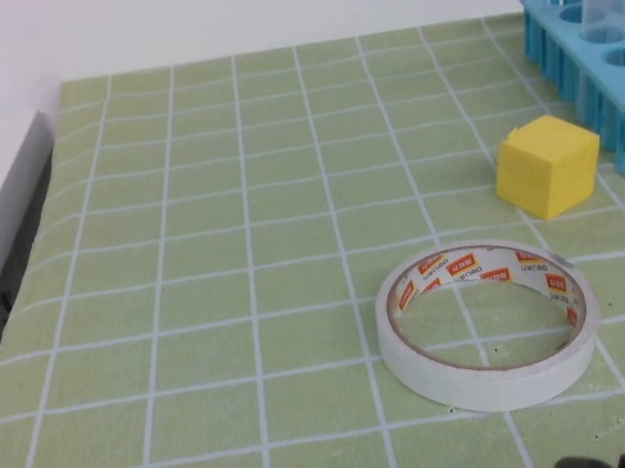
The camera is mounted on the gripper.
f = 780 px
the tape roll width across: 9 cm
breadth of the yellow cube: 5 cm
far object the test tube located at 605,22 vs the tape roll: The test tube
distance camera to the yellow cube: 39 cm
